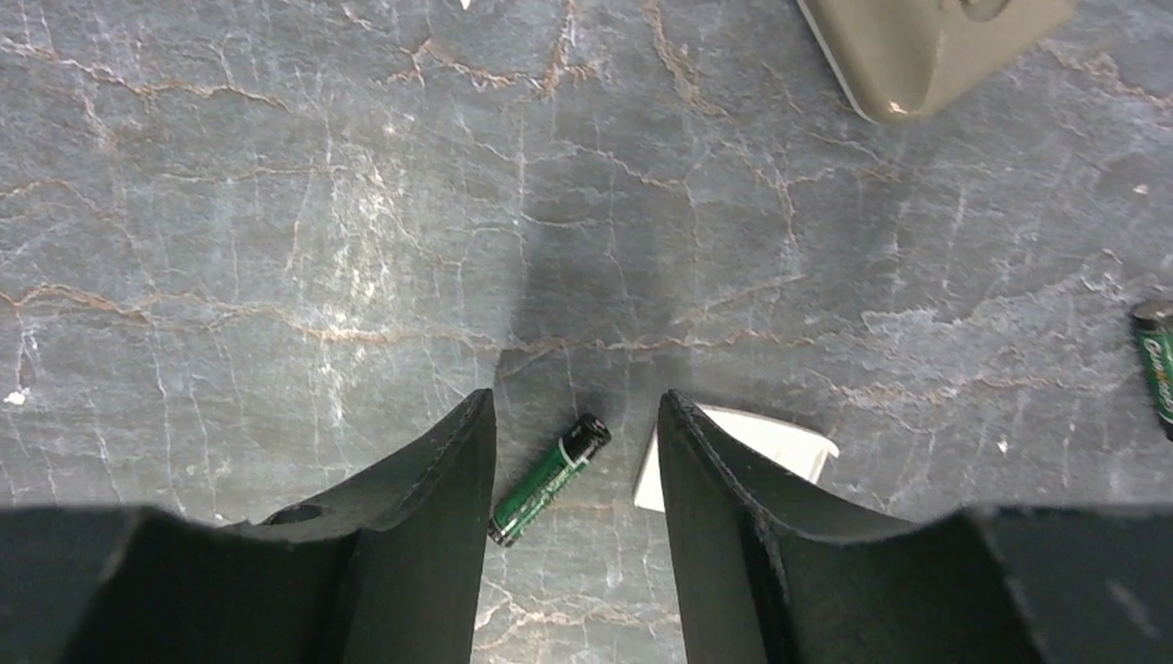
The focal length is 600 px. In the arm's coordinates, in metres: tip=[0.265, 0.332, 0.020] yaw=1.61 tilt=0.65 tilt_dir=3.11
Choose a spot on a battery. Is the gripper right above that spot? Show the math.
Battery: pixel (563, 462)
Going straight down, the gripper lands at: (575, 387)
Gap right in the image: about -0.004 m
Gap up in the image: about -0.020 m
Image right, in the arm's axes = (cos(yaw), sin(yaw)) = (cos(1.61), sin(1.61)) = (-0.039, 0.999)
Image up, in the arm's axes = (-sin(yaw), cos(yaw)) = (-0.999, -0.039)
Move = gap right * image right + gap up * image up = -0.004 * (-0.039, 0.999) + (-0.020) * (-0.999, -0.039) = (0.020, -0.003) m
New position = tip + move = (0.265, 0.332) + (0.020, -0.003) = (0.285, 0.329) m
Length of the move = sqrt(0.020^2 + (-0.003)^2) = 0.02022 m
Lined up (within 0.02 m)? 0.02022 >= 0.02, so no
